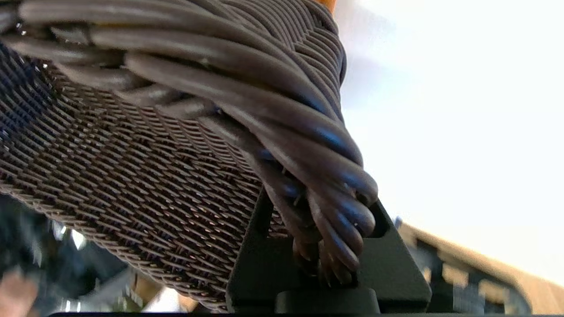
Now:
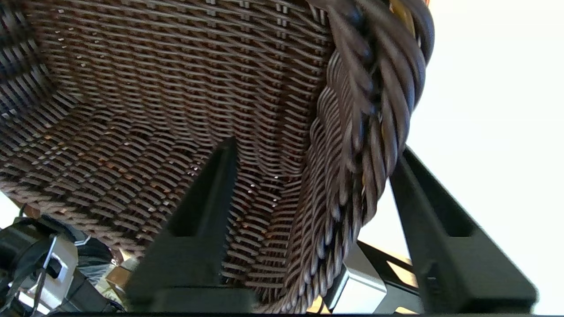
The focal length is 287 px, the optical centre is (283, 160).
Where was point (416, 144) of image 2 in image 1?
[384, 103]
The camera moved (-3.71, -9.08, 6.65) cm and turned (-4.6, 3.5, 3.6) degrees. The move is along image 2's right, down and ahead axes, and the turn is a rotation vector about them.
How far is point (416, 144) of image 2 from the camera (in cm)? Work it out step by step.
Match in image 1: (384, 103)
Lens distortion: small
Without the rotation = (384, 103) rotated by (4.6, -3.5, -3.6) degrees = (362, 74)
Parallax in y = 74 - 144 = -70 px
Pixels from centre = 74 - 160 = -86 px
Depth = (focal length × move down - pixels from centre × move ahead) / parallax = (287 × (-9.08) - (-86) × 6.65) / (-70) = (-2605.96 - (-571.9)) / (-70) = -2034.06 / (-70) = 29.1 cm
